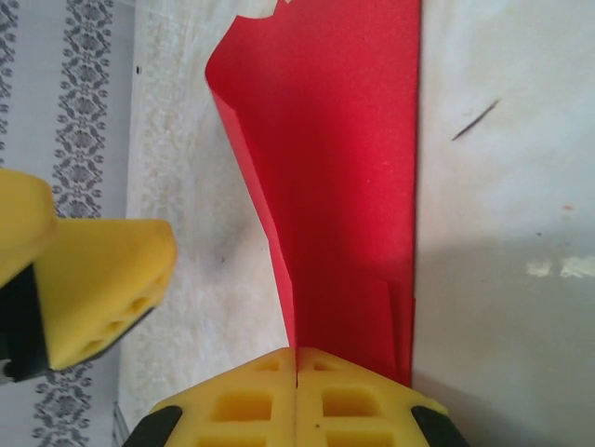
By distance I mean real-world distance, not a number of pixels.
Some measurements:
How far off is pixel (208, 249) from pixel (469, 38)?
16.3 cm

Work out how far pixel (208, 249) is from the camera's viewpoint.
20.3 cm

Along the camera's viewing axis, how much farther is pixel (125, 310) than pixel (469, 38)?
5.2 cm

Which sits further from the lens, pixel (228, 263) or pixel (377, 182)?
pixel (228, 263)

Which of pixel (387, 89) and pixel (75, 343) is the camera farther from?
pixel (75, 343)

